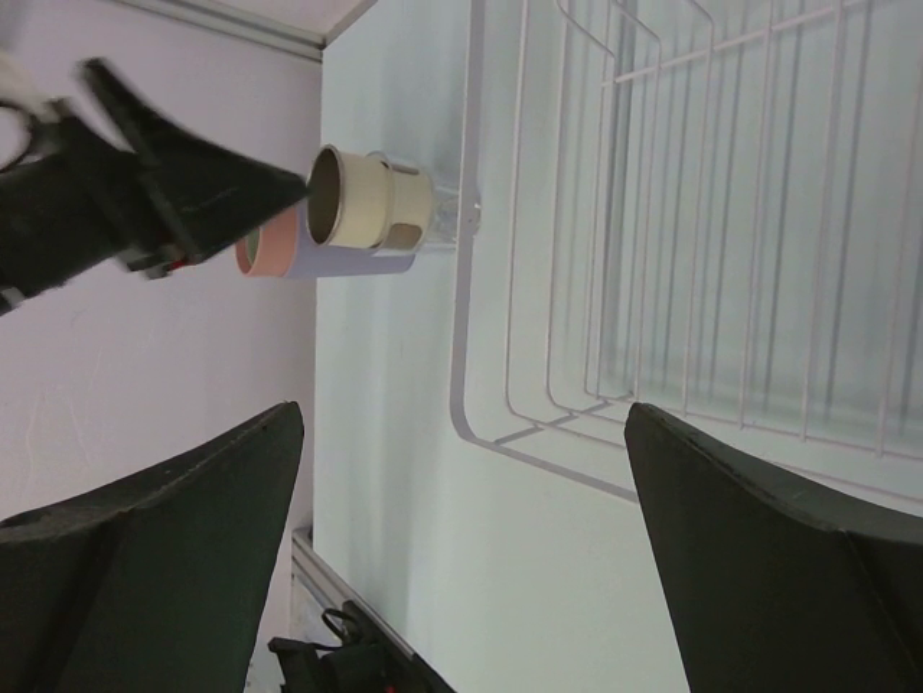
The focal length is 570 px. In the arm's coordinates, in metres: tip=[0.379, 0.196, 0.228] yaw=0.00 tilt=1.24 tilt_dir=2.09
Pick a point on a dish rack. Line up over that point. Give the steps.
Dish rack: at (703, 256)
Going straight down, the gripper lands at: (822, 403)
Offset right in the image ~ -0.056 m
Offset up in the image ~ 0.081 m
Image right, in the arm's axes = (cos(yaw), sin(yaw)) = (cos(0.00), sin(0.00)) = (1.000, 0.000)
Image up, in the arm's axes = (-sin(yaw), cos(yaw)) = (0.000, 1.000)
Move = offset right * image right + offset up * image up = -0.056 * (1.000, 0.000) + 0.081 * (0.000, 1.000) = (-0.056, 0.081) m
Goal = tip + move = (0.379, 0.196) + (-0.056, 0.081) = (0.323, 0.277) m
Length of the move = sqrt((-0.056)**2 + 0.081**2) = 0.098 m
Already lined up (within 0.02 m)? 0.098 >= 0.02, so no
